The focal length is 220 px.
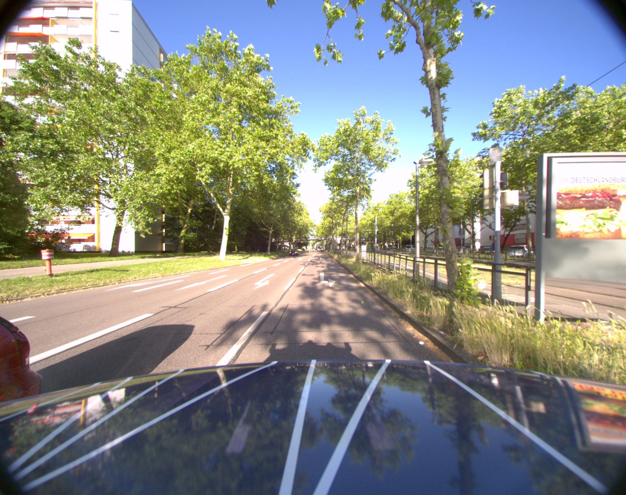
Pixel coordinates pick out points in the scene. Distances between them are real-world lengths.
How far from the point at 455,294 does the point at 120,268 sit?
1765 cm

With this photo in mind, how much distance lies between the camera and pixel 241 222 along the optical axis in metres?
45.9

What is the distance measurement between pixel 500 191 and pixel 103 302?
41.2 ft

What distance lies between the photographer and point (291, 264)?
2195 cm

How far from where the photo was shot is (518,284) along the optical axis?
3.67 m

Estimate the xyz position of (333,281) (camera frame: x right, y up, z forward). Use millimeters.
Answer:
(931, -1530, 10610)

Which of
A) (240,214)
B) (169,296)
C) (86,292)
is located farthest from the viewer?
(240,214)

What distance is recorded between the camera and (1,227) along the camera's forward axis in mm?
13239

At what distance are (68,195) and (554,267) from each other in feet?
73.3

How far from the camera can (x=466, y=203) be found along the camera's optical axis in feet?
13.8

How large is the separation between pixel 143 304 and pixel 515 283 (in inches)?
384

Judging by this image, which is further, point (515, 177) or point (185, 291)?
point (515, 177)

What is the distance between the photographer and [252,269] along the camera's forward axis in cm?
1838

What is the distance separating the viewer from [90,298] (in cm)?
818

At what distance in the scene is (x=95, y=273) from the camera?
11817 mm

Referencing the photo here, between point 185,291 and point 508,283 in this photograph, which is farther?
point 185,291

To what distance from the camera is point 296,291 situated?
8.54m

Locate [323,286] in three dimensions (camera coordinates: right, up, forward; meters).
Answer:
(0.40, -1.57, 9.37)

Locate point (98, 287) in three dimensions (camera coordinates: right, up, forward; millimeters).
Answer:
(-9637, -1689, 9820)

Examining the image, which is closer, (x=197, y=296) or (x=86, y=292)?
(x=197, y=296)

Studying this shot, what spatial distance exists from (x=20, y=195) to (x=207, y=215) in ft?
84.1

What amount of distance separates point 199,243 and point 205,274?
2451 cm

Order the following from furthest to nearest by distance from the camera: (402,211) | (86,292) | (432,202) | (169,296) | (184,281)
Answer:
(402,211)
(432,202)
(184,281)
(86,292)
(169,296)
